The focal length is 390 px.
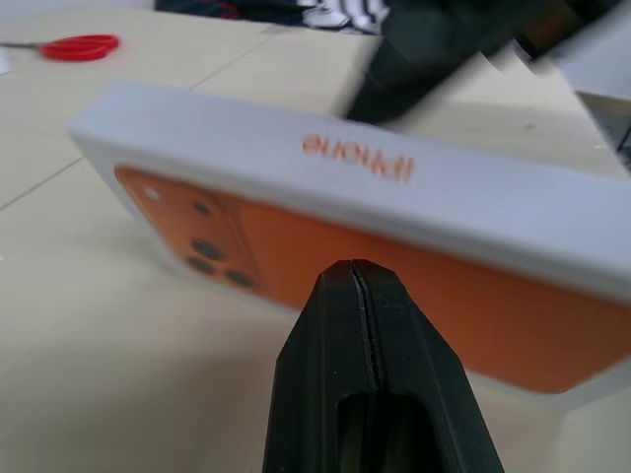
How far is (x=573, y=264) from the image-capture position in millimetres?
83

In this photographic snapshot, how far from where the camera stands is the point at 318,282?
0.262 ft

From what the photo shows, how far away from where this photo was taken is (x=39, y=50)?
1.520 ft

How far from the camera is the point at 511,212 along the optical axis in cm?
8.9

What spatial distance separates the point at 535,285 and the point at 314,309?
0.056 meters

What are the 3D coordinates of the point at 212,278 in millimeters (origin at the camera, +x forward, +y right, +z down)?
(180, -47, 19)

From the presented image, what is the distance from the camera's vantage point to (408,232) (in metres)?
0.095

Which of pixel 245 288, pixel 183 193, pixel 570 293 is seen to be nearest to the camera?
pixel 570 293

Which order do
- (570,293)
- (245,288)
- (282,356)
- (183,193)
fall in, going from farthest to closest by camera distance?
(245,288), (183,193), (570,293), (282,356)

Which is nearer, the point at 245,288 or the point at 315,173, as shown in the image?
the point at 315,173

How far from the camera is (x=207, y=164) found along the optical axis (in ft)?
0.363

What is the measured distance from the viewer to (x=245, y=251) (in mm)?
144

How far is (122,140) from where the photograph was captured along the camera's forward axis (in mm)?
120

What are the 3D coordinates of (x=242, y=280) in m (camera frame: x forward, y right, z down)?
(0.166, -0.031, 0.018)

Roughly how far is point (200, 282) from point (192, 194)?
71mm

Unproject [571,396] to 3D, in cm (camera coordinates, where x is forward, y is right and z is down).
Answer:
(13.8, 9.2, 5.7)

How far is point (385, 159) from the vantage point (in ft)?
0.334

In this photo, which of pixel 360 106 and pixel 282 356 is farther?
pixel 360 106

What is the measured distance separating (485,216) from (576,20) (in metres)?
0.080

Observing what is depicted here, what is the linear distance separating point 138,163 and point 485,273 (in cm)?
10.7

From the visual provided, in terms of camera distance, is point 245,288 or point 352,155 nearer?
point 352,155

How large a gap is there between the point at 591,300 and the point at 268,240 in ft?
0.293

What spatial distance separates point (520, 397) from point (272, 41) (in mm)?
532
